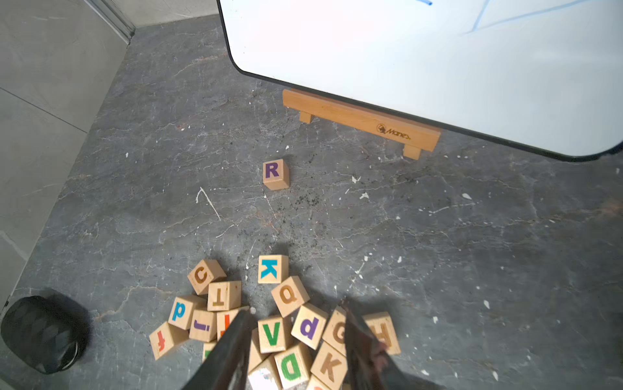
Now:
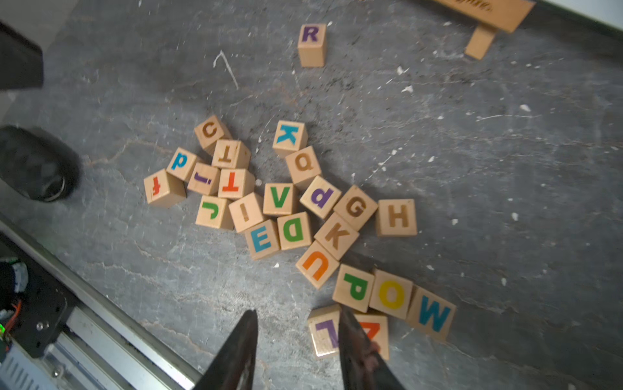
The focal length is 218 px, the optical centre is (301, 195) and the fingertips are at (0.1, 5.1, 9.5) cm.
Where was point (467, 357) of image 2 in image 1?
out of view
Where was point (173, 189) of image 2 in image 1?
[177, 341]
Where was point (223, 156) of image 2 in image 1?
[216, 300]
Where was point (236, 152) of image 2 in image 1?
[227, 294]
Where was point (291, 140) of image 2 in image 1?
[273, 273]
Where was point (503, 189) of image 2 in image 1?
[469, 279]
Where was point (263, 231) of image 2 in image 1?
[263, 373]
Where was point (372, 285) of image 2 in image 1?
out of view
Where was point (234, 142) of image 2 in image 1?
[223, 284]
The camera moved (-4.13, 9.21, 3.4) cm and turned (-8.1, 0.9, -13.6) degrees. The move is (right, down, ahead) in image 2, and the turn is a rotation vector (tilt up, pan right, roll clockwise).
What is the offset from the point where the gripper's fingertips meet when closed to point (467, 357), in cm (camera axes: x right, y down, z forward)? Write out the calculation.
Match in image 1: out of view, so can't triangulate
Estimated depth ~ 18.6 cm
Right of the camera ~ 14.3 cm
Down from the camera ~ 12.9 cm
From the fingertips = (right, down, depth) - fingertips = (14.3, 12.9, 18.6) - (0.1, 5.1, 9.5) = (14.2, 7.8, 9.1) cm
If I closed now, would that point be between the fingertips? no
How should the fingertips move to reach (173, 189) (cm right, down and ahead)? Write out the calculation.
Match in image 1: (177, 341)
Lens distortion: small, but non-square pixels can throw off triangulation
Estimated depth ~ 25.1 cm
Right of the camera ~ -14.6 cm
Down from the camera ~ -0.6 cm
From the fingertips = (right, down, depth) - fingertips = (-14.6, -0.6, 25.1) - (0.1, 5.1, 9.5) = (-14.7, -5.7, 15.6) cm
If I closed now, would that point be between the fingertips? no
